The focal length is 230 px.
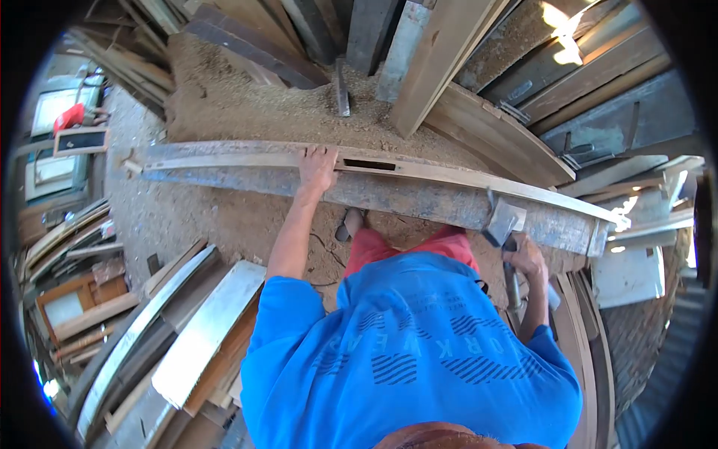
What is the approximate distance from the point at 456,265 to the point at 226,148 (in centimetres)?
83.6

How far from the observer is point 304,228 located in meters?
0.483

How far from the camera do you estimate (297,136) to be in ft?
3.368

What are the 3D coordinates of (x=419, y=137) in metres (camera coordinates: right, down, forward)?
(0.294, -0.442, 1.038)

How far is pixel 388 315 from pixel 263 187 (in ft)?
1.968

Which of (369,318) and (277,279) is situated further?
(277,279)

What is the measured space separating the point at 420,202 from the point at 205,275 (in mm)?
1571

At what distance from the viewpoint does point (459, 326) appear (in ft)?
0.908

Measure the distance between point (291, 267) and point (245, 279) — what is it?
1.085 meters

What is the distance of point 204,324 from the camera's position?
1007mm

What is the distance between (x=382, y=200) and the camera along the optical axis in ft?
2.199

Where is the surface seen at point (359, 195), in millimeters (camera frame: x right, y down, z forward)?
(0, -98, 676)

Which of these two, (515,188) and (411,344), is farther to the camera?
(515,188)

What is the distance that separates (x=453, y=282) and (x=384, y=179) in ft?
1.226

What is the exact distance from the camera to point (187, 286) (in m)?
1.326

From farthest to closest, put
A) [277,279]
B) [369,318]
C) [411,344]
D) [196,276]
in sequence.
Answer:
[196,276], [277,279], [369,318], [411,344]

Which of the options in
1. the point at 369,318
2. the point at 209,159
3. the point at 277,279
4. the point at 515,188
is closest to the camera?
the point at 369,318

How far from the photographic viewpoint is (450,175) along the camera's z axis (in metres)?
0.530

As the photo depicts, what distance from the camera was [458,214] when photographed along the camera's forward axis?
653mm

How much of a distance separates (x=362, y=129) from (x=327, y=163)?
0.605m

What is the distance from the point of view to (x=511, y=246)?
17.70 inches

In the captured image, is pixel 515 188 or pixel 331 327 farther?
pixel 515 188

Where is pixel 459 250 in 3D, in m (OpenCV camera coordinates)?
(0.295, 0.066, 0.631)
